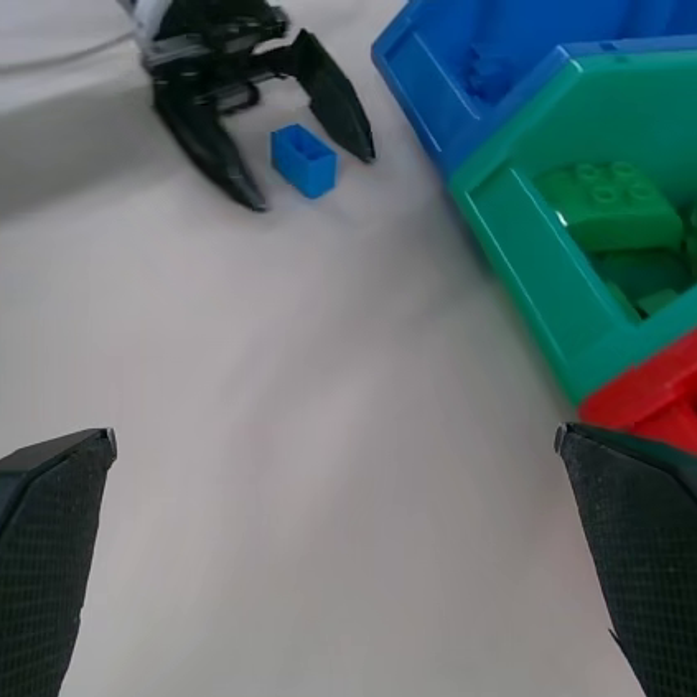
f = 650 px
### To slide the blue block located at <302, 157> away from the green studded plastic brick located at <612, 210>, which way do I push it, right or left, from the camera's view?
left

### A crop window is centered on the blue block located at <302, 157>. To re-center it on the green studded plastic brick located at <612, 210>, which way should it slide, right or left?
right

